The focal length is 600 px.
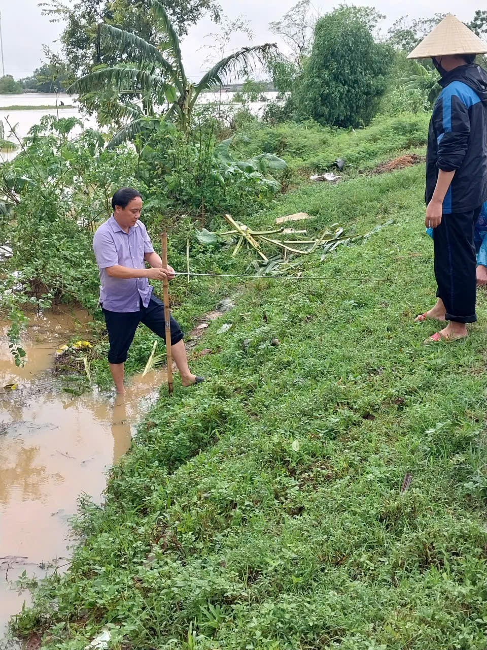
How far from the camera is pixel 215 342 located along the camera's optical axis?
17.5 feet

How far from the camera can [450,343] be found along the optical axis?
12.6 feet

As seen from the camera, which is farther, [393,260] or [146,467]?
[393,260]

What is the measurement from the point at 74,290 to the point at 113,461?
2691mm

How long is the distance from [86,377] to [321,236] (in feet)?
11.4

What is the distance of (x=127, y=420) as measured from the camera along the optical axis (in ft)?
15.4

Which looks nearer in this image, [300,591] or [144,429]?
[300,591]

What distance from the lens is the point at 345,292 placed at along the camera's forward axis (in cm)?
536

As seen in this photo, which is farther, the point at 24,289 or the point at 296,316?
the point at 24,289

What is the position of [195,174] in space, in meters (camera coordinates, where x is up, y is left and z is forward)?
(2.18, 0.70, 8.70)

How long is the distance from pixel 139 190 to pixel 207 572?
6.67 metres

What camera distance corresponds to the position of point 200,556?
2.74 m

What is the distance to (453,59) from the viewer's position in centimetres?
344

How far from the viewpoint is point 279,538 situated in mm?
2631

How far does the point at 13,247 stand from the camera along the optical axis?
23.1 feet

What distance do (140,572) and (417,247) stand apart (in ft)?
14.6

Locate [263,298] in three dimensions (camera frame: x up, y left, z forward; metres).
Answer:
(0.26, -0.20, 6.00)

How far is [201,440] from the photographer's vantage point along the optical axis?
3.82 m

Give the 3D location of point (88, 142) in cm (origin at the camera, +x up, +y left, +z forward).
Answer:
(255, 218, 838)

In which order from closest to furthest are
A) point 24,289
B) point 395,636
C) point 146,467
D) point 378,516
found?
point 395,636, point 378,516, point 146,467, point 24,289

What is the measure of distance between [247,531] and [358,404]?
3.62ft

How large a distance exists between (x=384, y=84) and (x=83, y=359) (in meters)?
13.2

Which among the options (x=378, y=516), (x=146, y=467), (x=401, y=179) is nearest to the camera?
(x=378, y=516)
